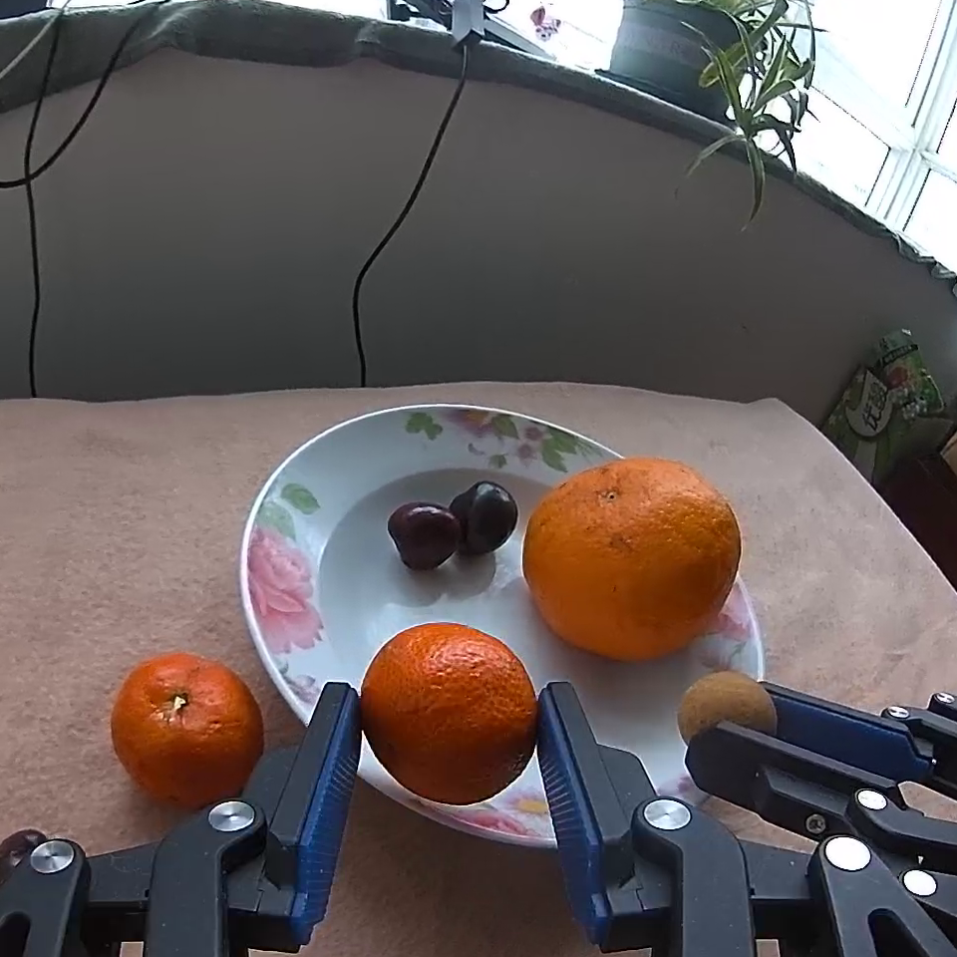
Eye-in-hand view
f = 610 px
From the flowered plate @ (302,598) to the tangerine @ (449,713) it is 8.6 cm.
To grasp the tangerine, the gripper must open about 3.4 cm.
Of the flowered plate and the tangerine, nearest the camera position is the tangerine.
